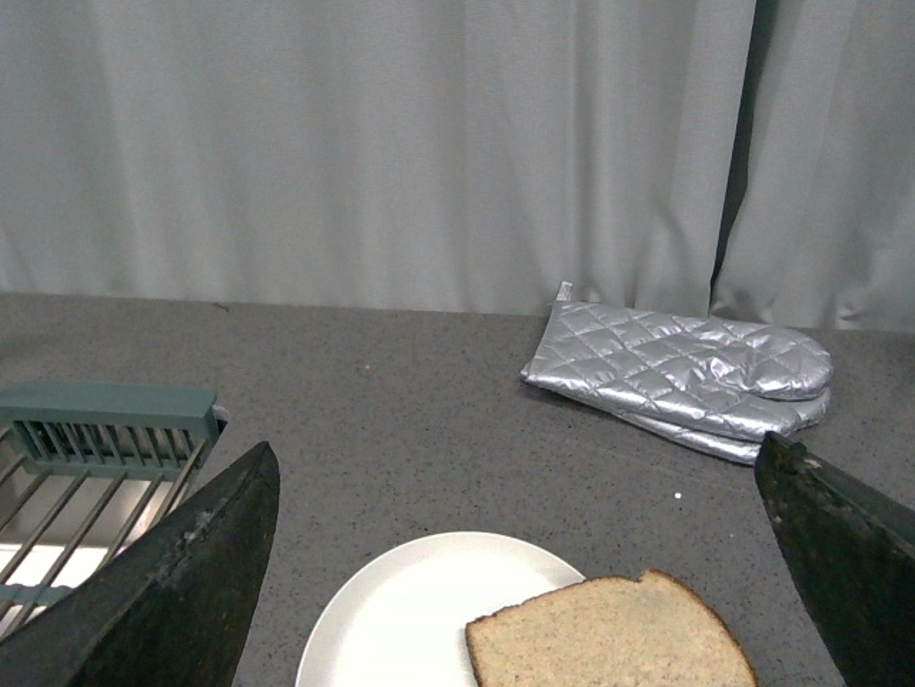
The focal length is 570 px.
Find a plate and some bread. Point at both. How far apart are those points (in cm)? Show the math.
Plate: at (392, 626), depth ≈ 34.5 cm
Bread: at (605, 630), depth ≈ 32.0 cm
Gap in the image plane ≈ 12.3 cm
Depth gap = 34.5 - 32.0 = 2.5 cm
Distance = √(gap in the image plane² + depth gap²) = √(12.3² + 2.5²) = 12.6 cm
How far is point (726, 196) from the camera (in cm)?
58.2
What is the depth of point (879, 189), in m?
0.57
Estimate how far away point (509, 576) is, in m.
0.37
